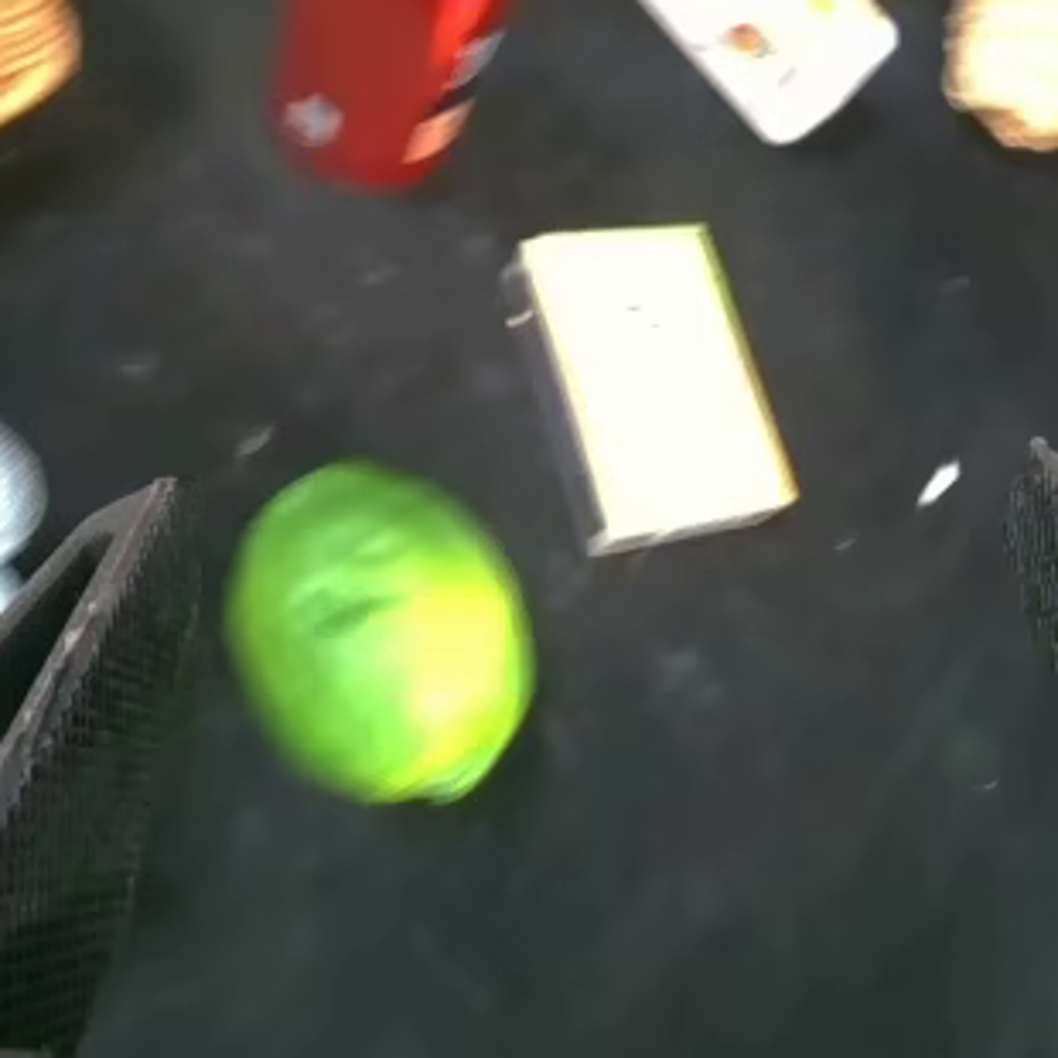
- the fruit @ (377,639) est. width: 6.9 centimetres
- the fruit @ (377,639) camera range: 23.6 centimetres
